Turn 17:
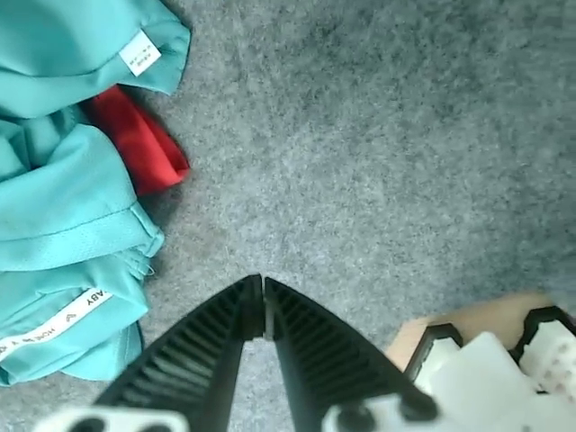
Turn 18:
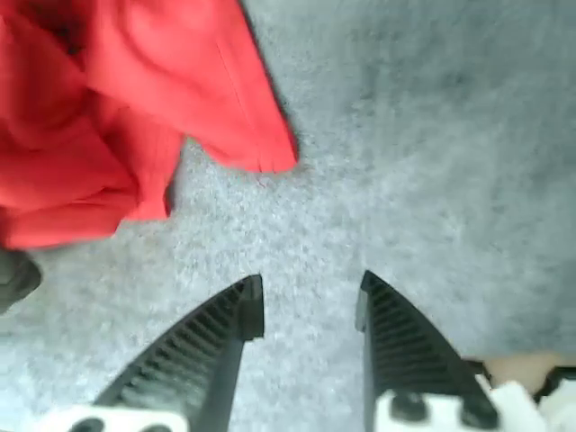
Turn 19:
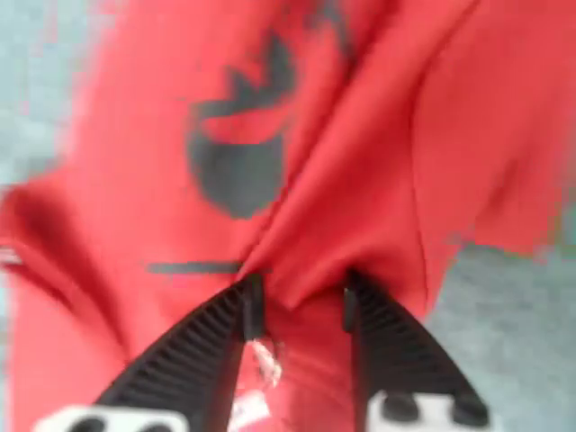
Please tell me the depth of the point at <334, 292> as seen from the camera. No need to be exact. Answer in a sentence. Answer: The point at <334, 292> sits about 133 millimeters away.
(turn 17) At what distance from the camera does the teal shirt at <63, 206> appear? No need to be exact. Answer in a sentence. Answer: Its depth is about 164 millimeters.
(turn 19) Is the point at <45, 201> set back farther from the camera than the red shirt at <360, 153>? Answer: yes
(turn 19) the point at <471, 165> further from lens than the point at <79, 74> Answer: no
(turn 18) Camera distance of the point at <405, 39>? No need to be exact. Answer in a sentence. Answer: The point at <405, 39> sits about 194 millimeters away.
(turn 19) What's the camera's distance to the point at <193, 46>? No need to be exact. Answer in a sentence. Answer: I'd estimate 125 millimeters.
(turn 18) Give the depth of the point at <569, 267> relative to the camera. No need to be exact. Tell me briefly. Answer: Estimated at 218 millimeters.
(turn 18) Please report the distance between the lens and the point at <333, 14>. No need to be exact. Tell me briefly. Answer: Roughly 193 millimeters.
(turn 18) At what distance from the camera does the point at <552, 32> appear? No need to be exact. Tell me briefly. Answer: 187 millimeters or so.
